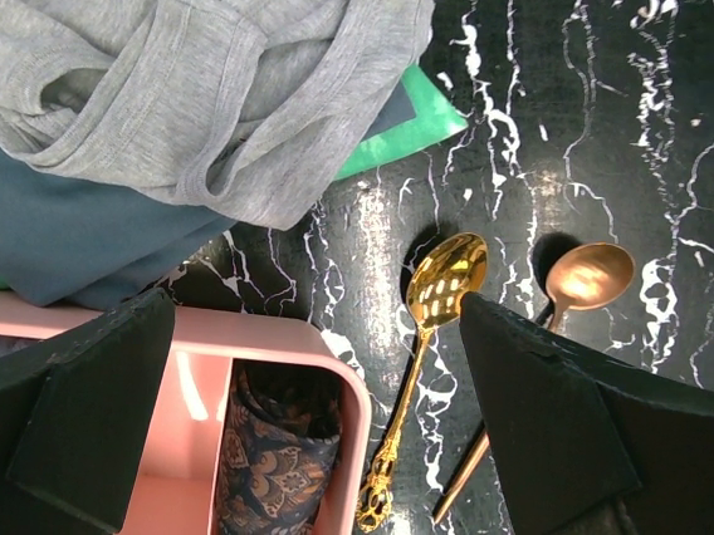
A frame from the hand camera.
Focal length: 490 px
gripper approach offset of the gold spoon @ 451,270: 7.9 cm.
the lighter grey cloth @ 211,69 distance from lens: 21.7 cm.
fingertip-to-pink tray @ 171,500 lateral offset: Left: 8.8 cm.
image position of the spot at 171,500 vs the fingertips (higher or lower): Lower.
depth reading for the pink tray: 28.2 cm.
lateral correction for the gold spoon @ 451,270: Right: 7.0 cm.
